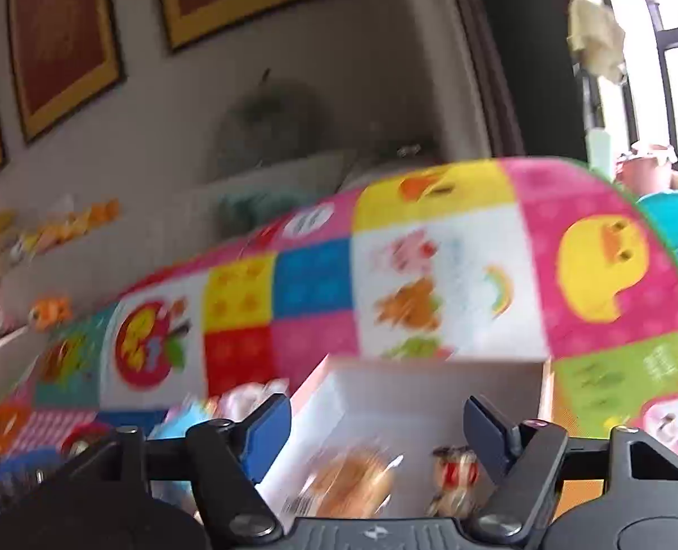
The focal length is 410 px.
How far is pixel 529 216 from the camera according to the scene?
0.433 m

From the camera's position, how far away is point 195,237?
3.949 ft

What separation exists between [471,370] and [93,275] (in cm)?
145.9

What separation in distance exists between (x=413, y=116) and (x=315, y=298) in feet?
2.945

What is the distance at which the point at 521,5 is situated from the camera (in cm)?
73.6

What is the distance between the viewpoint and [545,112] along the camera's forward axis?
82.0cm

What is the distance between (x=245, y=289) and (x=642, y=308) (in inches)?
18.57

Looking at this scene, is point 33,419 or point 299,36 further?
point 299,36

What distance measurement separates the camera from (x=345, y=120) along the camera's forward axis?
1229 millimetres

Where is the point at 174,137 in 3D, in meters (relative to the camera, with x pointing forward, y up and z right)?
(1.356, 0.493, -0.589)

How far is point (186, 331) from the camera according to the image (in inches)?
20.40

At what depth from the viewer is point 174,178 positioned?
1.402 metres

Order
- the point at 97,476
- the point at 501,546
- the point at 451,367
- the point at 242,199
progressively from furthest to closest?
the point at 242,199 → the point at 451,367 → the point at 97,476 → the point at 501,546

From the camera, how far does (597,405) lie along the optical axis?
30.9 centimetres

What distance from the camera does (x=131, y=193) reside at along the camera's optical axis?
1.461m

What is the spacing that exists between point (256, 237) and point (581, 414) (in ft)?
1.536

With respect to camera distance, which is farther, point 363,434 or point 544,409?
point 363,434

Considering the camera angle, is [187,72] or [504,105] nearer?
[504,105]

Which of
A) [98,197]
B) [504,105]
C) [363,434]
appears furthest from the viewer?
[98,197]

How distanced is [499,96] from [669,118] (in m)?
2.535

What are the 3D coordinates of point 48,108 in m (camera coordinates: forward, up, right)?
(1.407, 0.747, -1.291)

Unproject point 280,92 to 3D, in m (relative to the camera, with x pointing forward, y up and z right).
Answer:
(1.207, 0.567, -0.190)

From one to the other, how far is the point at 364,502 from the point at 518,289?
0.923ft
